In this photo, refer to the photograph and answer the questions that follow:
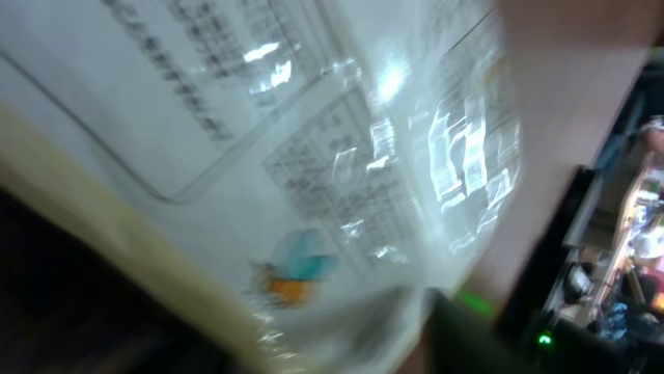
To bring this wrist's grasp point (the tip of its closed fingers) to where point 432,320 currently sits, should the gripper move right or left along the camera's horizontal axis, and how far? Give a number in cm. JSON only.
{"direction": "right", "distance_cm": 2.6}

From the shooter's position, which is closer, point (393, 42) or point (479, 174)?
point (393, 42)

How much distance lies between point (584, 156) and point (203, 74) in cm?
44.0

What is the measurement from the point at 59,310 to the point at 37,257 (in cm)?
1.2

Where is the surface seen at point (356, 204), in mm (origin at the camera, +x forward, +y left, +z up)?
(118, -8, -6)

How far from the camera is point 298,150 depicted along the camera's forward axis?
94 millimetres

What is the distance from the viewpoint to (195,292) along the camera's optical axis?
3.25 inches

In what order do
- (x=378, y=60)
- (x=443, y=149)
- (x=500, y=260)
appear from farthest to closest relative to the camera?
(x=500, y=260) → (x=443, y=149) → (x=378, y=60)

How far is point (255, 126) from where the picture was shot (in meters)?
0.08

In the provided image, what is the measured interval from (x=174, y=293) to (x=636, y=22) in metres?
0.52

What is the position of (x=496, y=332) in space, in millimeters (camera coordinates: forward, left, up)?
(324, -158, -141)

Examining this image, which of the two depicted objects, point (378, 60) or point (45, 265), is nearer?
point (45, 265)

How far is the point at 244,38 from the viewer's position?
7.4cm

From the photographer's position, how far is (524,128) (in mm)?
222

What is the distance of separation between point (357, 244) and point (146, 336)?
71 mm

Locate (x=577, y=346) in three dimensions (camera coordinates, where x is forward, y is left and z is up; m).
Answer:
(0.301, -0.221, -0.143)

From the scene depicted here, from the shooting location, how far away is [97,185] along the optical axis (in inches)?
2.47

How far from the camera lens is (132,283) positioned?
73 mm

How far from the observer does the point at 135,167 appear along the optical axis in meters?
0.07

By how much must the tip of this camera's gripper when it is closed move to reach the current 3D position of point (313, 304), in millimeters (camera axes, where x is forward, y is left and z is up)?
(21, 6, -7)

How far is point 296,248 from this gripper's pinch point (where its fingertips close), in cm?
2.0

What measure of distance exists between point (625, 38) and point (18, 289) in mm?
506

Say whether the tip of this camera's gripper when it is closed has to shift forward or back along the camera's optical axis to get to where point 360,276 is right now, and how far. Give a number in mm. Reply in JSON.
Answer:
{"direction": "forward", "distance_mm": 36}

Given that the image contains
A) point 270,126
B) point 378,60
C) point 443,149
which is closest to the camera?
point 270,126

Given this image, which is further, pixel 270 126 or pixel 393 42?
pixel 393 42

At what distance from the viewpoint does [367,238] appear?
0.422 ft

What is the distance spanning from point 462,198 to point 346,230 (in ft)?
0.30
